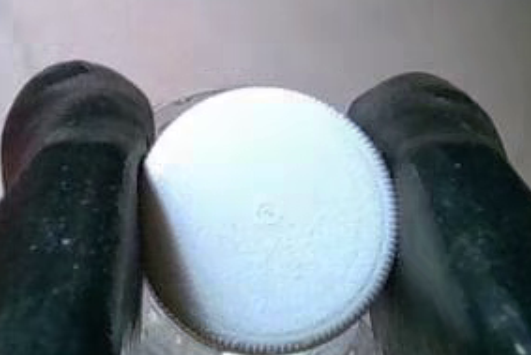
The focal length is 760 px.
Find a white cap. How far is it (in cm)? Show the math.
Pixel: (271, 215)
Edge pixels: (269, 89), (269, 354)
Size in the image = 354 − 89 = 265 px
Actual size ≈ 2.8 cm
Distance = focal length × actual size / size in the image = 760 × 2.8 / 265 = 8.0 cm
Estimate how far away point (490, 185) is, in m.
0.07
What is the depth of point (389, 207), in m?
0.08
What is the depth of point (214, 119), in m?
0.08
